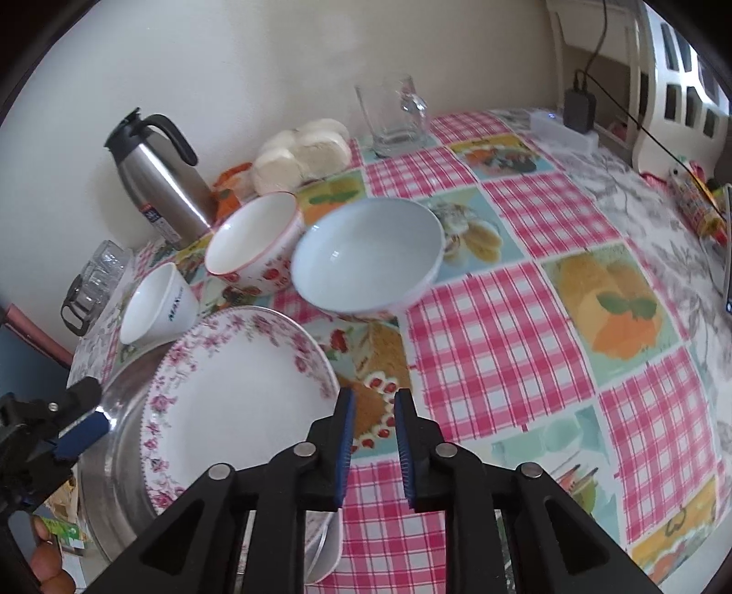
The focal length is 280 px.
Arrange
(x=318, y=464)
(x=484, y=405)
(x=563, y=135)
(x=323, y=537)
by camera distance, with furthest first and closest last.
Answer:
(x=563, y=135) → (x=484, y=405) → (x=323, y=537) → (x=318, y=464)

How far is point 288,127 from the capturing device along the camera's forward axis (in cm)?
43.1

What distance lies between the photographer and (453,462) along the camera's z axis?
69mm

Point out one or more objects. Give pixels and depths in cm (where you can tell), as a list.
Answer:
- white square bowl [155, 301]
- floral plate [238, 397]: 18.1 cm
- strawberry bowl [251, 242]: 29.6 cm
- big steel pan [114, 461]
- steel thermos [160, 178]: 31.3 cm
- glass mug [393, 114]

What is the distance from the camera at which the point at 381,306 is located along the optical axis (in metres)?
0.167

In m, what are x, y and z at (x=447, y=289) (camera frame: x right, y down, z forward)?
(0.063, -0.027, 0.223)

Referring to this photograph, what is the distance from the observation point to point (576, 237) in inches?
8.20

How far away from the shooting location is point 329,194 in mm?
340

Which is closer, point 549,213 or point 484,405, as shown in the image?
point 484,405

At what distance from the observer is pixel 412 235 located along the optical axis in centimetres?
21.1

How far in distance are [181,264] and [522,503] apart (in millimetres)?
513

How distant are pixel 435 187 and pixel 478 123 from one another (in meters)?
0.215

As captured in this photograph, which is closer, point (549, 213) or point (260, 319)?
point (260, 319)

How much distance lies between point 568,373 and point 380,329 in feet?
0.488

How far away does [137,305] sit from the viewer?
0.926ft

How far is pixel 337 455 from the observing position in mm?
74

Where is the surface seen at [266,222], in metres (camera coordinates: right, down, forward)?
(-0.117, -0.111, 0.286)

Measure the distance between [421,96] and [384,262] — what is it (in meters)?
0.430
